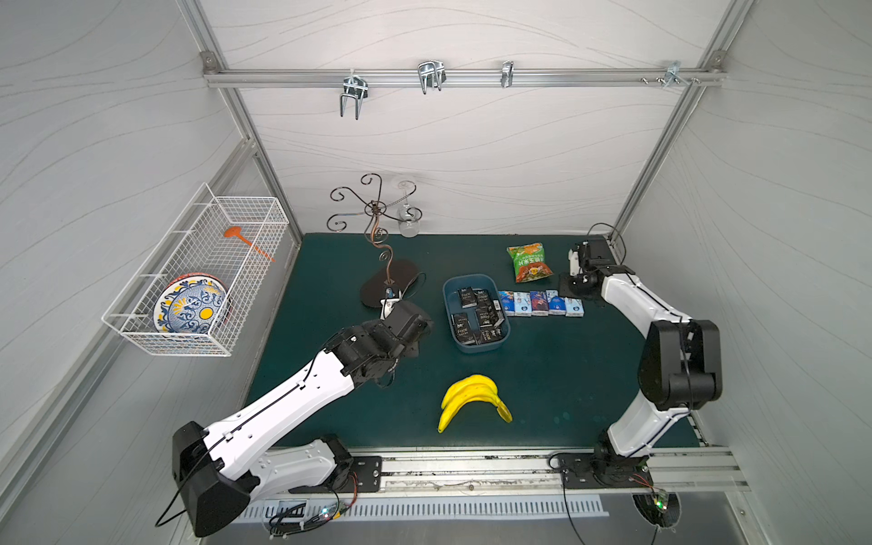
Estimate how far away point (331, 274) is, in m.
1.112
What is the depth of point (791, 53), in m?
0.653
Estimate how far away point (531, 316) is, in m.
1.016
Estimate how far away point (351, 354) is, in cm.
49.6
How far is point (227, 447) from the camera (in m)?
0.402
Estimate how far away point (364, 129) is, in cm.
93.7
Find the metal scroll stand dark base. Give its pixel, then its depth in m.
(397, 279), 1.089 m
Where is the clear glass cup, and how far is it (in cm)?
(408, 227), 101.4 cm
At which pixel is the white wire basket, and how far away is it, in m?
(196, 288), 0.629 m
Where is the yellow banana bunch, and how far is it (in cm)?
(476, 387), 82.1 cm
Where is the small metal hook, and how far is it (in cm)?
(506, 78), 79.4 cm
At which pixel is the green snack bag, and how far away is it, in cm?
(529, 261), 110.3 cm
